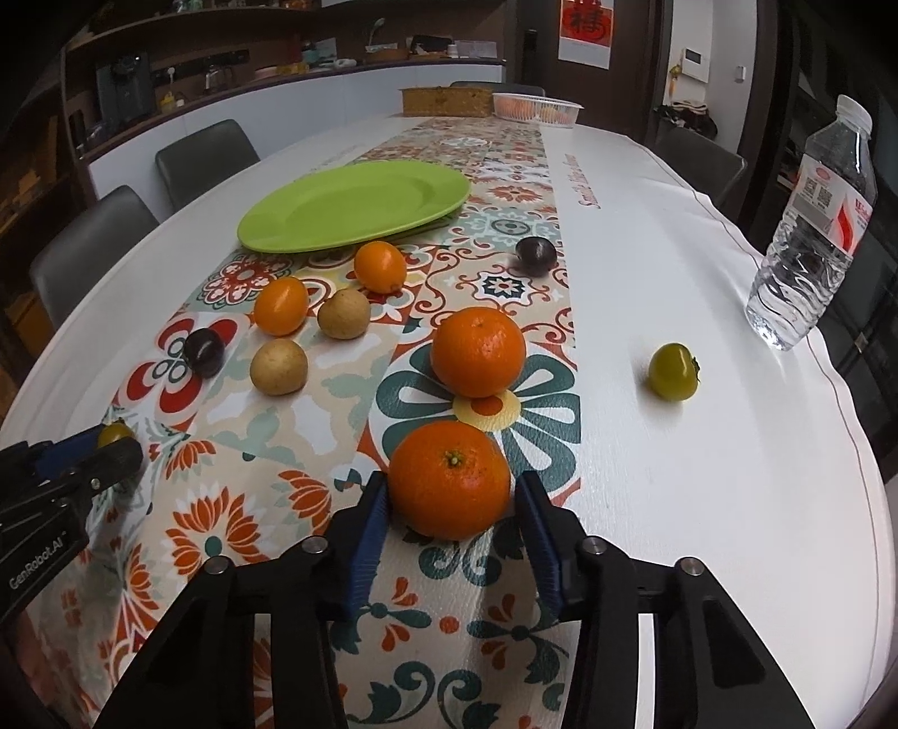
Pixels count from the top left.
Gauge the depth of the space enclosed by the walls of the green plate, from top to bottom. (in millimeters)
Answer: 16
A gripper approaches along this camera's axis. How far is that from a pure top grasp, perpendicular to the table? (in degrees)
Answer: 42
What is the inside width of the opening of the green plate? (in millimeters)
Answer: 198
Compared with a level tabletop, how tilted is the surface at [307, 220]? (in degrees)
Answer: 1
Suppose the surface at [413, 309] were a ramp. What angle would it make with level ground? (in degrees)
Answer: 0
